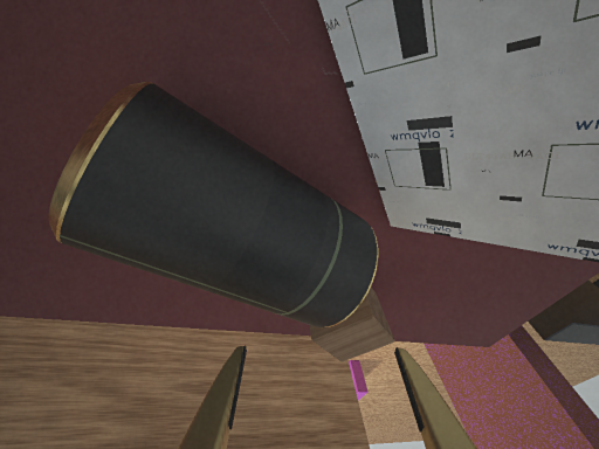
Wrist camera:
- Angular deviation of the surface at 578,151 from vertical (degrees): 45
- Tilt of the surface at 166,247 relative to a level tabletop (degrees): 5
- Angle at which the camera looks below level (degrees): 50
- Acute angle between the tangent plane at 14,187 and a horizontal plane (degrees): 0
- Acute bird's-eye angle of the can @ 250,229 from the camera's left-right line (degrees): 38
